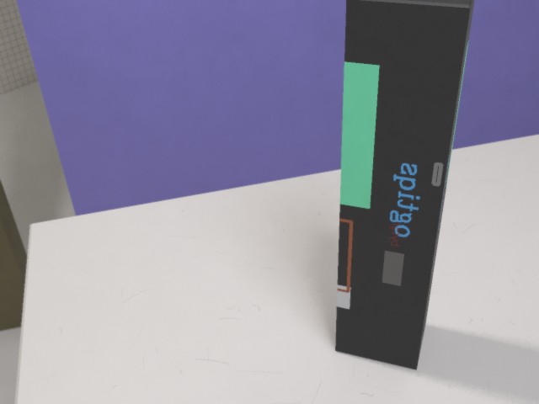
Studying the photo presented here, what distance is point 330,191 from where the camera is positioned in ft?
1.507

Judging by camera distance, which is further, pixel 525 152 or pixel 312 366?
pixel 525 152

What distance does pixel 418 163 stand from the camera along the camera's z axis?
25.7cm

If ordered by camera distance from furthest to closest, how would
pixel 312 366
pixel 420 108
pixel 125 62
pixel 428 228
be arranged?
pixel 125 62 > pixel 312 366 > pixel 428 228 > pixel 420 108

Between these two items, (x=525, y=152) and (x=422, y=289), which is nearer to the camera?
(x=422, y=289)

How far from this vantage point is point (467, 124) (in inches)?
33.87

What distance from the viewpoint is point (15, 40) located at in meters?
2.511

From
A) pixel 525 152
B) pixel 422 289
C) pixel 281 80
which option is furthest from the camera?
pixel 281 80

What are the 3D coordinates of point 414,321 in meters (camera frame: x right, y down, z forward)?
(0.070, 0.058, 0.307)

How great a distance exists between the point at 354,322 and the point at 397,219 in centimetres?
7.2

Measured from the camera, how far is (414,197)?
0.267 metres

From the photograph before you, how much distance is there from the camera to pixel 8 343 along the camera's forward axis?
4.857 feet

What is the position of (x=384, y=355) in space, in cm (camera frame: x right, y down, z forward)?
(5.9, 7.9, 32.8)

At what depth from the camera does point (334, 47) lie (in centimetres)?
74.5

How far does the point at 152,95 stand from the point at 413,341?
49.4 cm

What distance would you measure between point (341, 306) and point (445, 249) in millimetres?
116

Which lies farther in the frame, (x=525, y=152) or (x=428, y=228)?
(x=525, y=152)

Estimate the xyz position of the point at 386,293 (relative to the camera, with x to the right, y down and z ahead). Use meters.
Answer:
(0.056, 0.044, 0.303)

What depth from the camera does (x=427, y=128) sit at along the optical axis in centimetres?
24.7

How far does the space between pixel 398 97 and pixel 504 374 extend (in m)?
0.167

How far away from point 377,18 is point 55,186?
1.918 meters

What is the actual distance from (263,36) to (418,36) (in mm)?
508

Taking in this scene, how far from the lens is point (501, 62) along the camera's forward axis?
816 mm
